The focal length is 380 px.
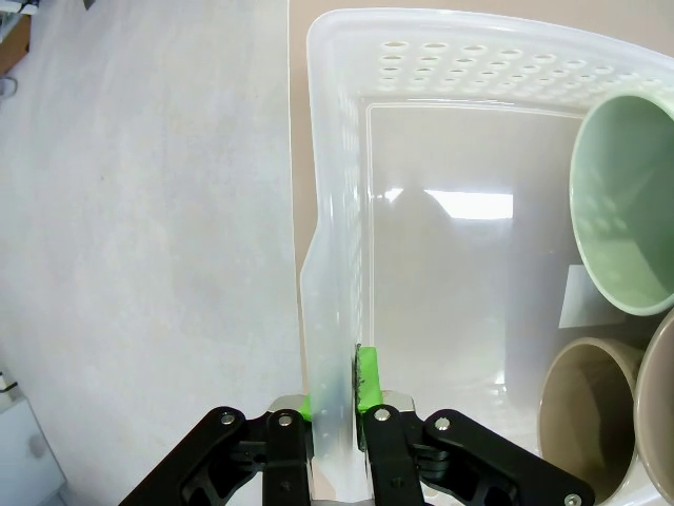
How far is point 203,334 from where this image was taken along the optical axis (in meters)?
1.394

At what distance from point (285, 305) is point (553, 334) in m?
1.084

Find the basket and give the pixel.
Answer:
(332, 264)

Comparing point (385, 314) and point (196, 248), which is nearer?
point (385, 314)

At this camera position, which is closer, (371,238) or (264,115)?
(371,238)

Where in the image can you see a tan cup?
(583, 422)

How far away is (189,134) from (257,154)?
277mm

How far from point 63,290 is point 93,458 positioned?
1375mm

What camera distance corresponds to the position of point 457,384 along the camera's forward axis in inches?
9.87

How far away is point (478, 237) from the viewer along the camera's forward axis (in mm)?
226

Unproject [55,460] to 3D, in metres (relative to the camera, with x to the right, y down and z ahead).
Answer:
(-2.507, 1.801, 2.388)

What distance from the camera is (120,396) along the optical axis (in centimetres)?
169.4

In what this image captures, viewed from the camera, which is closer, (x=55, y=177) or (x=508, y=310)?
(x=508, y=310)

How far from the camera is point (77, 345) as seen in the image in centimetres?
170.0

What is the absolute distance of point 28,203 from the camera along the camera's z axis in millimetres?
1552

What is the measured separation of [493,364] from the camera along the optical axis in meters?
0.243

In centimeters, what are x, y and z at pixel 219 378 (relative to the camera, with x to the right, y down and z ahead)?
(-46.8, 48.5, 143.5)

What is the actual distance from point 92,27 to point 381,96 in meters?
1.711

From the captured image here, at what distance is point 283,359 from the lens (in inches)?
52.01

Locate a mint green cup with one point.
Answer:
(621,201)
